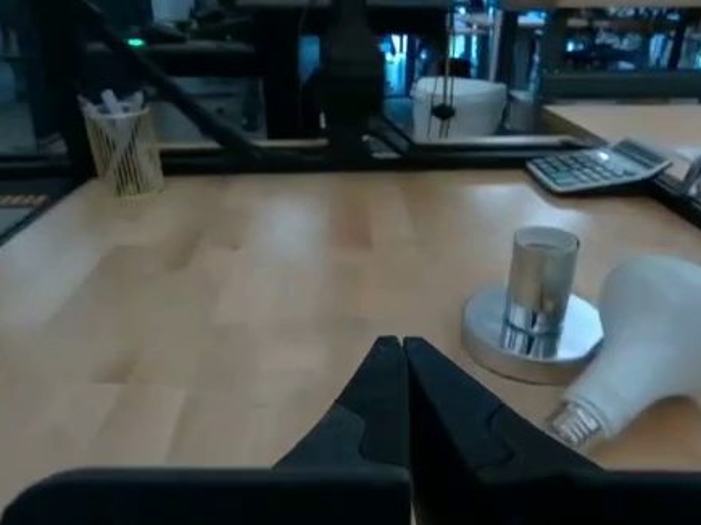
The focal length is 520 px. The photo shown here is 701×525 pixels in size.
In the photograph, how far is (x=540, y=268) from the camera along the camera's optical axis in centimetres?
33.3

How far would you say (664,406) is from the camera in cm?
31.0

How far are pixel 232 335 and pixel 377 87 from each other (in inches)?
17.41

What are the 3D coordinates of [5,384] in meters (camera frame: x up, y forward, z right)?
(-0.079, 0.336, -0.223)

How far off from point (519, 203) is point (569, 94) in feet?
5.777

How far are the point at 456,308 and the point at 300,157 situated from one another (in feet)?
1.263

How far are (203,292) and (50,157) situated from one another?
0.442m

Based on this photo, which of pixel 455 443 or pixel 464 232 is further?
pixel 464 232

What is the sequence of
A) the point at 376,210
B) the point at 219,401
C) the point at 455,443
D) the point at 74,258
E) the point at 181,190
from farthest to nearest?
1. the point at 181,190
2. the point at 376,210
3. the point at 74,258
4. the point at 219,401
5. the point at 455,443

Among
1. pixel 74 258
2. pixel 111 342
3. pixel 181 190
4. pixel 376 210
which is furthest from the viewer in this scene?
pixel 181 190

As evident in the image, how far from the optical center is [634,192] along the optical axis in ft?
2.061

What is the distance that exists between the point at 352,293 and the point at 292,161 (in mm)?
338

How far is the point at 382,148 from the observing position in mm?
737

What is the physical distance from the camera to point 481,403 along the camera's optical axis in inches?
2.95

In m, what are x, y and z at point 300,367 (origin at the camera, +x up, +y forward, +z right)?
(-0.069, 0.346, -0.033)

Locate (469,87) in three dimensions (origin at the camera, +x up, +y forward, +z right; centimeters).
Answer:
(75.4, 227.3, 51.5)

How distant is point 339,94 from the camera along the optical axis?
70.1cm

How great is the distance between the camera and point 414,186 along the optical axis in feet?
2.172

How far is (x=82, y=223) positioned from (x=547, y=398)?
0.504 metres

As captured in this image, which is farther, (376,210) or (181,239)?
(376,210)

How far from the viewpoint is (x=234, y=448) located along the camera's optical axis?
0.937 ft

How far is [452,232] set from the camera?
0.534m

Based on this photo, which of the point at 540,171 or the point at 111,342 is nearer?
the point at 111,342
